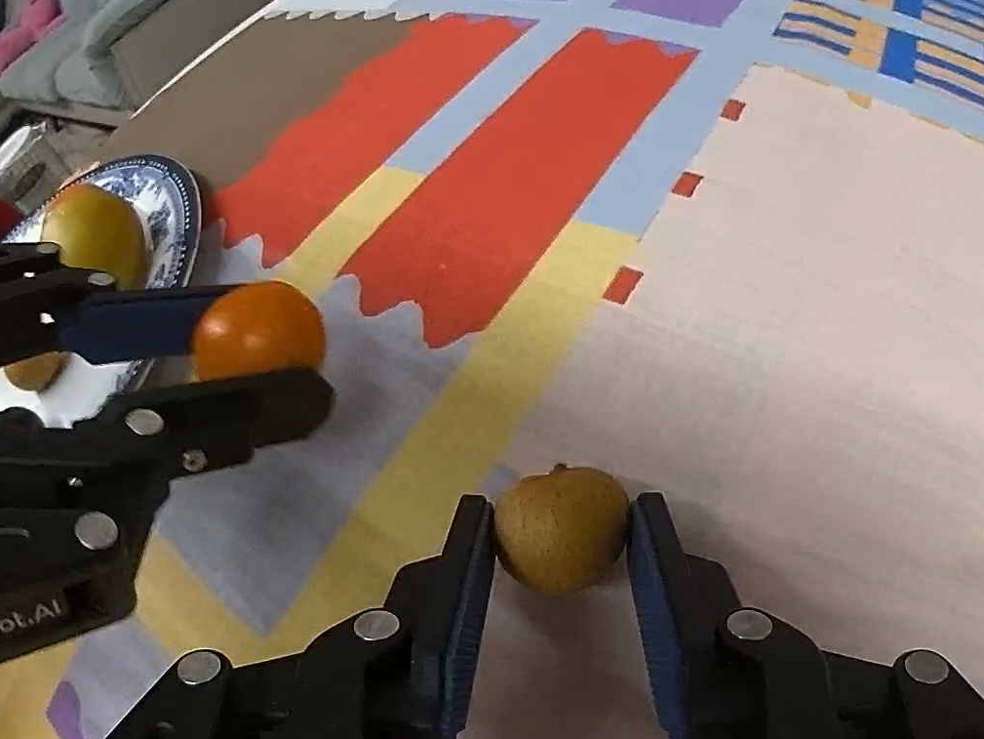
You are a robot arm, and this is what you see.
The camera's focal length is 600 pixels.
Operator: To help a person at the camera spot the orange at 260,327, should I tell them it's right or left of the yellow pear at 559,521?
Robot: left
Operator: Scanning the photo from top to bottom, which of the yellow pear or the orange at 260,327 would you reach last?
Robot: the yellow pear
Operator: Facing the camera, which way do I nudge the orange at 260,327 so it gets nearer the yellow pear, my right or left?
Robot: left
